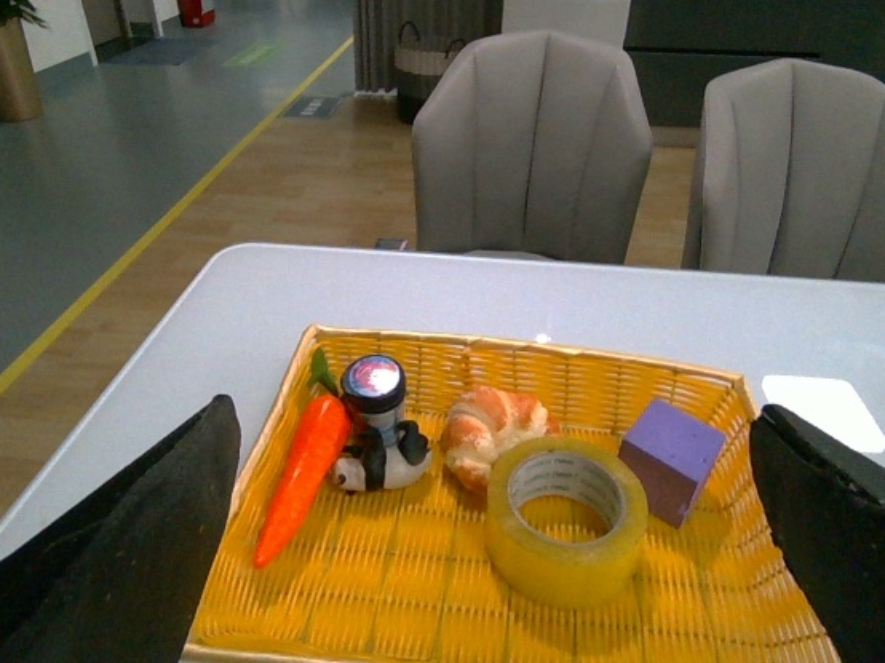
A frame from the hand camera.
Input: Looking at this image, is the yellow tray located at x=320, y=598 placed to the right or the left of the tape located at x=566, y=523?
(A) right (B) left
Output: B
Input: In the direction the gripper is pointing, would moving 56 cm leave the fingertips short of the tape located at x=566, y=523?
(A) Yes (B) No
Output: B
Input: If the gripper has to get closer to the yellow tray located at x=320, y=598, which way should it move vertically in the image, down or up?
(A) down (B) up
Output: A
